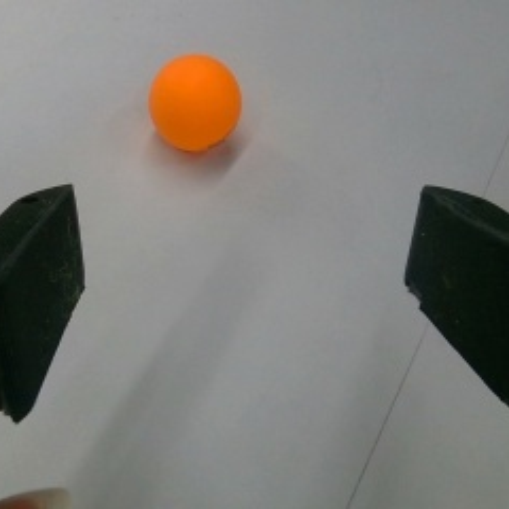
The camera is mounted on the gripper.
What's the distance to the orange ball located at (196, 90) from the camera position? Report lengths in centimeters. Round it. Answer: about 19 centimeters
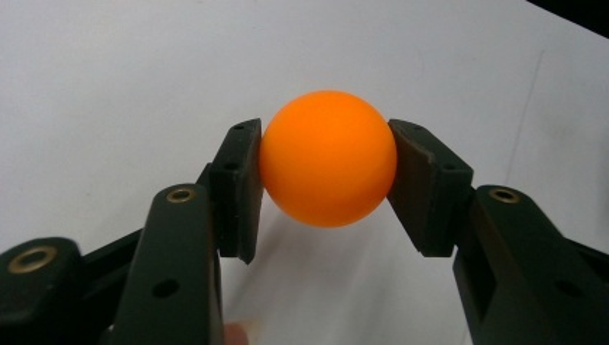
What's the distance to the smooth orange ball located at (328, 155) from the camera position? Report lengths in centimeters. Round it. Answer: about 9 centimeters
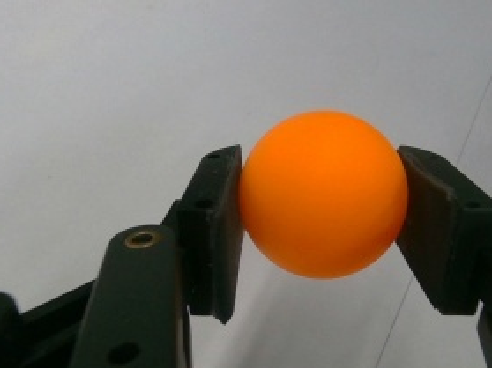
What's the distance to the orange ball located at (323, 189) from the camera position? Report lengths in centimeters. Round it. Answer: about 9 centimeters
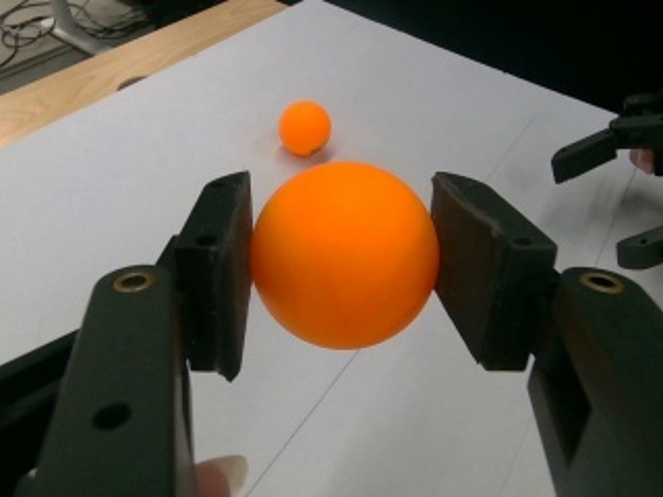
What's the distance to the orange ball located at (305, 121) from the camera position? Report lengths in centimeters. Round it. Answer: about 33 centimeters
